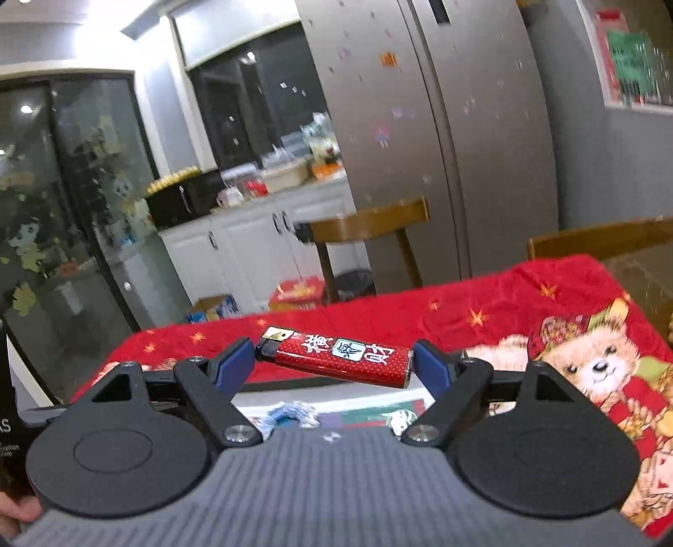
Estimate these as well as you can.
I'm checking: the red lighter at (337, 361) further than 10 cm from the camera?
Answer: yes
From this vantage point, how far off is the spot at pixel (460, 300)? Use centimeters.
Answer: around 41.6 cm
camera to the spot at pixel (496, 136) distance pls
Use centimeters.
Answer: around 103.4 cm
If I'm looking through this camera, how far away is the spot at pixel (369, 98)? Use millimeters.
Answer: around 1062 mm
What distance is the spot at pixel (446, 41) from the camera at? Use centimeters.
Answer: around 90.5 cm
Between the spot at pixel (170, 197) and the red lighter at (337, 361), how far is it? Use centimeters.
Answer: around 196.9 cm
